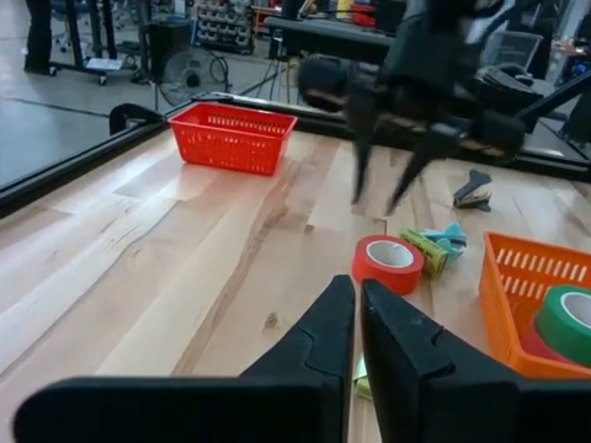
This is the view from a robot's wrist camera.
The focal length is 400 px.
The camera is separated from the green tape roll at (590, 323) by twenty-five centimetres.
As the crow flies, the green tape roll at (590, 323) to the red tape roll at (388, 261) is fifteen centimetres.
In camera coordinates, the red tape roll at (388, 261) has a depth of thirty-four centimetres.
The surface at (49, 89) has a depth from the camera of two hundred ninety-six centimetres.
